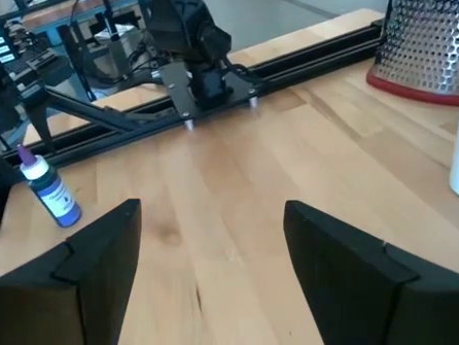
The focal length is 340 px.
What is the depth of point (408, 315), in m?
0.056
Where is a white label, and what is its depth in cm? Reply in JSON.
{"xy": [59, 202], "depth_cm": 40.1}
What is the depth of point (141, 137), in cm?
53.1
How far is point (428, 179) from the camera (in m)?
0.344
